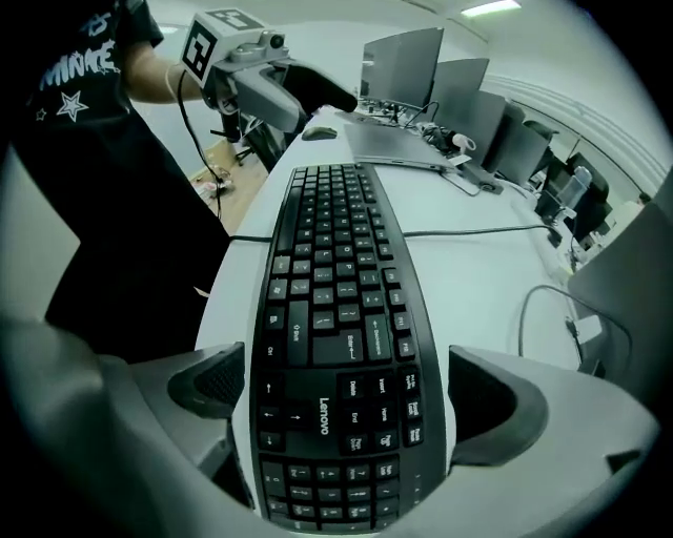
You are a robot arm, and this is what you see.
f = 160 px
Nearer to camera: the point at 441,142, or the keyboard at 337,316?
=> The keyboard at 337,316
What's the camera depth reading for the point at 392,190? I need it in centimeters.
=> 25 centimeters
What distance separates the point at 407,226 from the camera? I need it in centimeters.
=> 20 centimeters
Between the keyboard at 337,316 and the point at 384,127, how far is it? I need it in centimeters.
=> 73 centimeters
Guess how far the point at 407,299 is from the lens. I need it in centimeters.
=> 11 centimeters
Estimate the distance between the camera and the point at 321,278. I need it in centimeters.
=> 12 centimeters
Measure how far the point at 354,203 and the point at 392,190 are from each other. I need it in centimeters.
=> 14 centimeters
